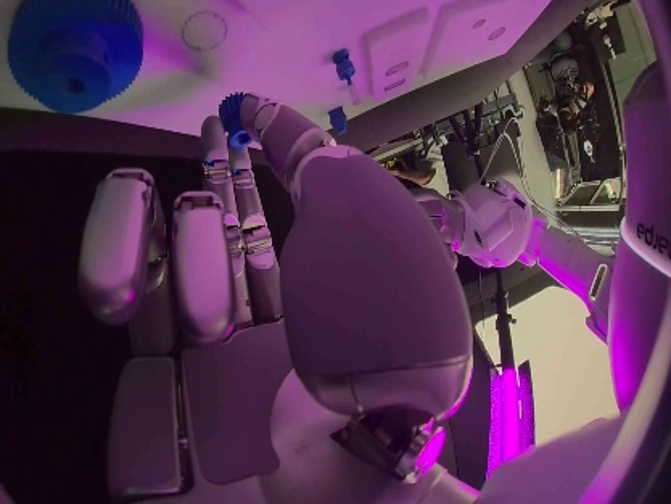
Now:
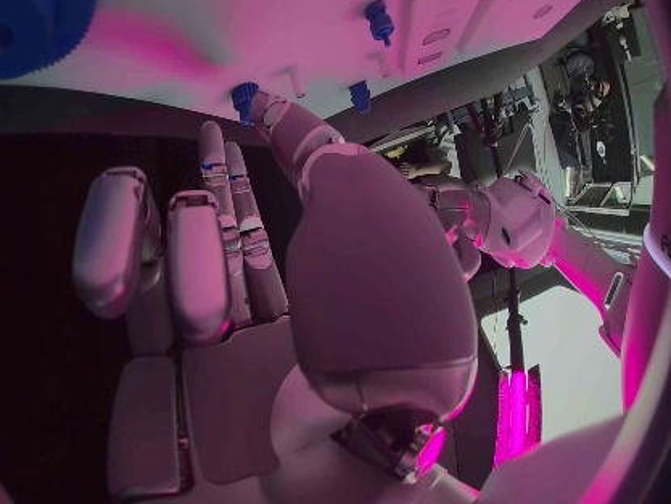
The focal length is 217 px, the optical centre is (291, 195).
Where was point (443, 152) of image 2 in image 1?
[430, 162]
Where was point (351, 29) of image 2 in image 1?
[323, 70]
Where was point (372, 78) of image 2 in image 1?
[346, 104]
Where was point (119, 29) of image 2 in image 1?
[151, 79]
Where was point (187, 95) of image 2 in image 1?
[195, 125]
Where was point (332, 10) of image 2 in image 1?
[306, 60]
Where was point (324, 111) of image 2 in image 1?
hidden
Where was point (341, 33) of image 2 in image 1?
[316, 74]
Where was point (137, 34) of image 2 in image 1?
[163, 83]
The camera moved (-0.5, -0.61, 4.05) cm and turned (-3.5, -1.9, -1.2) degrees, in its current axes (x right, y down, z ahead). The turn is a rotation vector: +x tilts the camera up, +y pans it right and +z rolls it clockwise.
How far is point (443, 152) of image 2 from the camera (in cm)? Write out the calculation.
Match in image 1: (430, 162)
Lens distortion: too large to triangulate
Estimated depth ≈ 139.1 cm
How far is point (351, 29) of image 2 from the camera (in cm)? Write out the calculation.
Match in image 1: (323, 70)
Lens distortion: too large to triangulate
Estimated depth ≈ 12.5 cm
